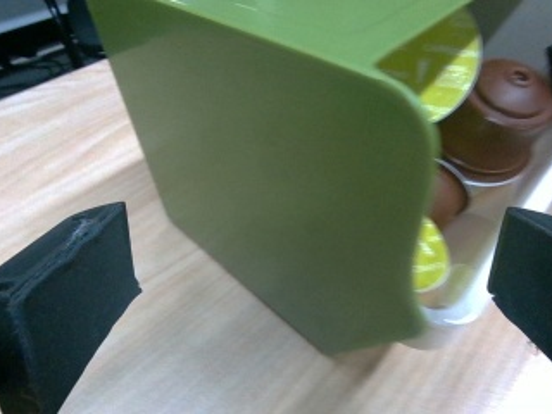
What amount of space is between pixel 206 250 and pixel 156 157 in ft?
0.183

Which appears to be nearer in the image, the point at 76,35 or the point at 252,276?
the point at 252,276

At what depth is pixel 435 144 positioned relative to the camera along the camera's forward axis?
7.0 cm

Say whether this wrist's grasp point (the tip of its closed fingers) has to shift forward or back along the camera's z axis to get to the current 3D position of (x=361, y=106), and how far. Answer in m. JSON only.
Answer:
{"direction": "back", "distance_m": 0.038}

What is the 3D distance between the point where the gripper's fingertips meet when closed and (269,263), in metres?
0.040

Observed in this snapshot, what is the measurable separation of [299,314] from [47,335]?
10.9cm

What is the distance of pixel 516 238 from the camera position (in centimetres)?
7.6

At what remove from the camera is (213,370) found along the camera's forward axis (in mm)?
160

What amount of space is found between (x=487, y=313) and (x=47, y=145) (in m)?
0.304

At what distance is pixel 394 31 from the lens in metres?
0.086

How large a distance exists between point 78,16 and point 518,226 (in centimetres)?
114.6

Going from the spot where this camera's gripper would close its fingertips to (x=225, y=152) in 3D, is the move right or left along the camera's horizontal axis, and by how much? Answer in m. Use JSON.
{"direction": "left", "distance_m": 0.027}

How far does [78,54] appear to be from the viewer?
0.888 m

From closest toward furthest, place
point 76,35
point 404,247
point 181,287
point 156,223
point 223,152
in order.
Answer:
point 404,247
point 223,152
point 181,287
point 156,223
point 76,35

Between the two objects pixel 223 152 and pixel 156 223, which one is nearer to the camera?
pixel 223 152

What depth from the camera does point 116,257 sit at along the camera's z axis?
0.081 meters

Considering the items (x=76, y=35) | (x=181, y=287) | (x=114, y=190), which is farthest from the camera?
(x=76, y=35)

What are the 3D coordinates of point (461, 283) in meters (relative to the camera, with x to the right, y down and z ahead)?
(0.059, 0.025, 0.119)

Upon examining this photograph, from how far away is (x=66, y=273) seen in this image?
66mm

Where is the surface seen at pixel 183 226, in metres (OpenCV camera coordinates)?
(-0.050, 0.011, 0.203)

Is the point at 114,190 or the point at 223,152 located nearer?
the point at 223,152

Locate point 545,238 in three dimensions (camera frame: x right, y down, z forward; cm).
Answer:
(5.1, 0.6, 7.0)

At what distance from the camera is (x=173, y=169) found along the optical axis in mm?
168

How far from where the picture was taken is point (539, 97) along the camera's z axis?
142 millimetres

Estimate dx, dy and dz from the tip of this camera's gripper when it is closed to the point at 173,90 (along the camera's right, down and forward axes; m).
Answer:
(-0.045, -0.047, 0.014)

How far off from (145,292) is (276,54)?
0.145 m

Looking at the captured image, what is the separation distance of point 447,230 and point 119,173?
7.99 inches
